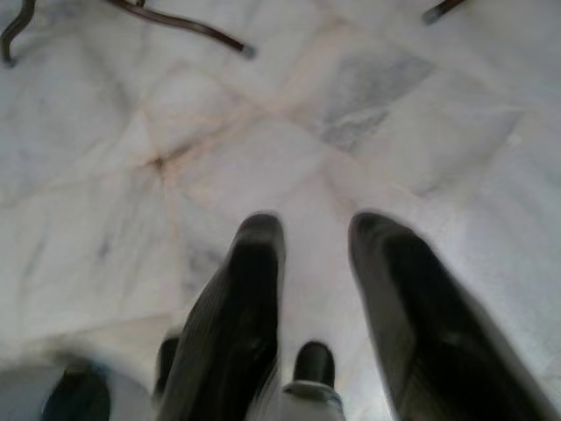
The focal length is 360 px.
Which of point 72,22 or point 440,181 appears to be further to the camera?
point 72,22

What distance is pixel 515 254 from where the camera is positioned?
0.601m

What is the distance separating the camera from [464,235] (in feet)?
2.036

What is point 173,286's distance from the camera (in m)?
0.695

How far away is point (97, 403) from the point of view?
10.03 inches

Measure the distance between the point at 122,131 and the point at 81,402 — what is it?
26.69 inches

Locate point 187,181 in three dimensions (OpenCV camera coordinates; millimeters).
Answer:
(-198, -60, 740)

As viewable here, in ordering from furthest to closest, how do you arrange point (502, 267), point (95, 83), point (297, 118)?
point (95, 83), point (297, 118), point (502, 267)

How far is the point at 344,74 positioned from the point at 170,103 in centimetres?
38.8

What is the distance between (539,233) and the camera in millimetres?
600

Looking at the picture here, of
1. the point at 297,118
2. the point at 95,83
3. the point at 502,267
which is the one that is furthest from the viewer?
the point at 95,83

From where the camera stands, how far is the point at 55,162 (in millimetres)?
825

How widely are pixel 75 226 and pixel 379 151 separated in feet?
2.198

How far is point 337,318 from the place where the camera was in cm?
62.5

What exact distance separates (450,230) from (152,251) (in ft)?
1.871

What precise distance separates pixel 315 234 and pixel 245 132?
260 mm

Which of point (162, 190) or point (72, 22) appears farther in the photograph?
point (72, 22)

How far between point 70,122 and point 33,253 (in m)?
0.315

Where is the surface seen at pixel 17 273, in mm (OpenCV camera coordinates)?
(-596, 143, 795)

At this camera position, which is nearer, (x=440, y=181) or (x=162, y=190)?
(x=440, y=181)

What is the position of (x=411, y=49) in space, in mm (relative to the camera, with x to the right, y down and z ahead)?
(275, -339, 745)

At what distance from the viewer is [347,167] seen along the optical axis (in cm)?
68.4

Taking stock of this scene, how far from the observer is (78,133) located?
82.6cm
